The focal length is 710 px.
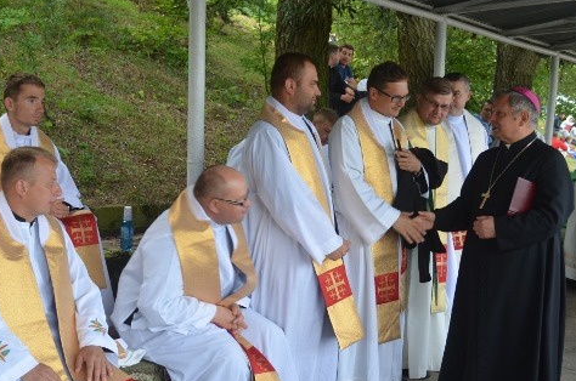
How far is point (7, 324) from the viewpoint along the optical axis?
123 inches

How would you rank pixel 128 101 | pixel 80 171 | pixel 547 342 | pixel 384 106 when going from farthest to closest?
1. pixel 128 101
2. pixel 80 171
3. pixel 384 106
4. pixel 547 342

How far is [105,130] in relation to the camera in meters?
11.3

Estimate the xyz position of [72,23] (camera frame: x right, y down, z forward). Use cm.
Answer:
(-437, -339, 1442)

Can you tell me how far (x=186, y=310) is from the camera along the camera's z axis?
3594 mm

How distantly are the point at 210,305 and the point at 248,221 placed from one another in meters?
0.78

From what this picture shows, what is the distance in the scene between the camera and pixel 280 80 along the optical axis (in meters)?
4.25

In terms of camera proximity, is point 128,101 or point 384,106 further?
point 128,101

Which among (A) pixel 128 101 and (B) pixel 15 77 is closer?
(B) pixel 15 77

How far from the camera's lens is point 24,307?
319 cm

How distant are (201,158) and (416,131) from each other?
170 centimetres

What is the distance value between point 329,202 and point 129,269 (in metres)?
1.30

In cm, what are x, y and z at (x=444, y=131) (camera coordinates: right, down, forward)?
(120, -45, 555)

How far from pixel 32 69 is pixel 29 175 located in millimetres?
7722

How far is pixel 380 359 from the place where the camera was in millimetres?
4566

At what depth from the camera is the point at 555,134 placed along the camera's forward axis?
67.8ft

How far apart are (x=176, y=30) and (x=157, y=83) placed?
200cm

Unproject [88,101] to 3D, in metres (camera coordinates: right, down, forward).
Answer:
(-3.28, -1.46, 11.62)

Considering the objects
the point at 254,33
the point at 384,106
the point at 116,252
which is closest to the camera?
the point at 384,106

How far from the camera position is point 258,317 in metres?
4.02

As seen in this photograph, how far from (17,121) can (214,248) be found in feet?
6.78

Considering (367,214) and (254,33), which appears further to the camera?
(254,33)

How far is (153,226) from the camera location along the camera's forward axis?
12.4 ft
